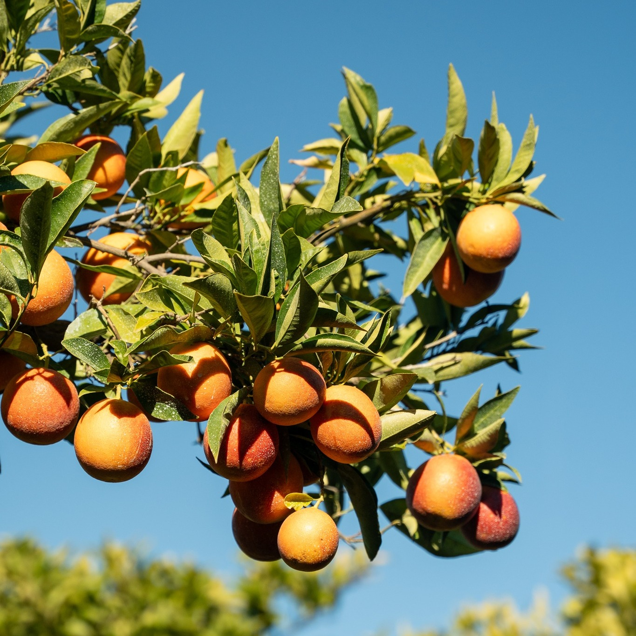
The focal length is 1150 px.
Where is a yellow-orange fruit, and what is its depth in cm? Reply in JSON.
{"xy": [113, 440], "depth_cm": 91.4}
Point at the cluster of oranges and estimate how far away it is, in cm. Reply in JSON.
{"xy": [461, 502], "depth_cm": 112.1}
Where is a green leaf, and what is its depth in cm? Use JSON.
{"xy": [363, 507], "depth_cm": 104.5}
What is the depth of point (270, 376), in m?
0.912
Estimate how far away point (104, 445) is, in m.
0.913
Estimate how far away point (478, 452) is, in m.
1.212
